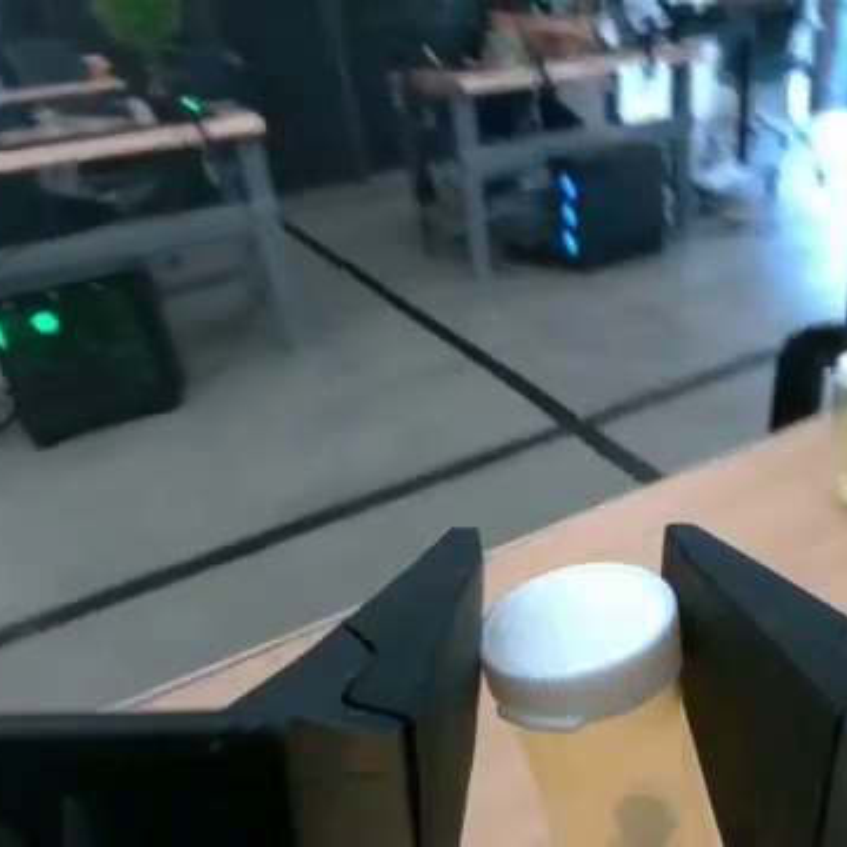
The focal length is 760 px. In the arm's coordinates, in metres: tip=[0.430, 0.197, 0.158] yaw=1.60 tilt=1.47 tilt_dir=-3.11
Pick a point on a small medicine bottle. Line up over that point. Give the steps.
Small medicine bottle: pixel (579, 667)
Where the gripper would land: (569, 564)
Error right in the image ≈ -0.001 m
Error up in the image ≈ -0.022 m
Image right, in the arm's axes = (cos(yaw), sin(yaw)) = (cos(1.60), sin(1.60)) = (-0.029, 1.000)
Image up, in the arm's axes = (-sin(yaw), cos(yaw)) = (-1.000, -0.029)
Move = error right * image right + error up * image up = -0.001 * (-0.029, 1.000) + (-0.022) * (-1.000, -0.029) = (0.022, 0.000) m
Target = tip + move = (0.430, 0.197) + (0.022, 0.000) = (0.452, 0.197) m
Length of the move = sqrt(0.022^2 + 0.000^2) = 0.022 m
Lined up before moving (within 0.02 m)? 0.022 >= 0.02, so no
